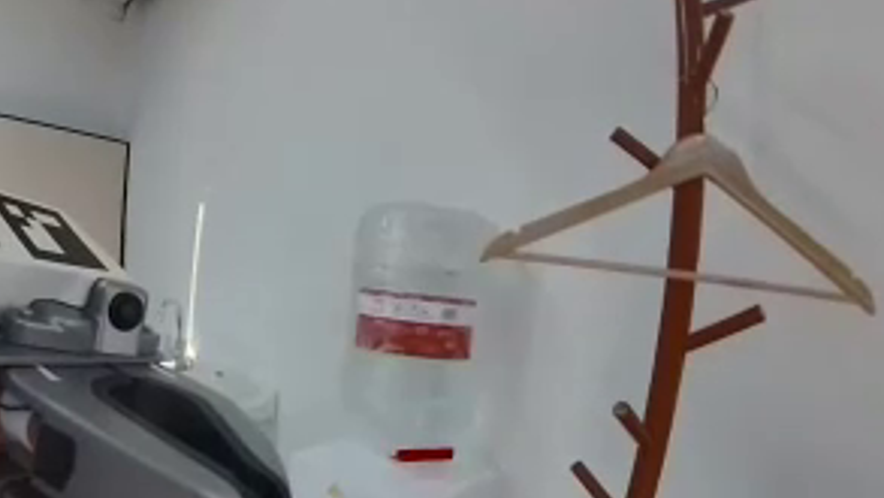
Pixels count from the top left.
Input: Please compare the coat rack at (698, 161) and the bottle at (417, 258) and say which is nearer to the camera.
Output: The coat rack.
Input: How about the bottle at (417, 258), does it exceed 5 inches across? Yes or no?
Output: Yes.
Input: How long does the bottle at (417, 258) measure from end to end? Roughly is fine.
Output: 17 inches.
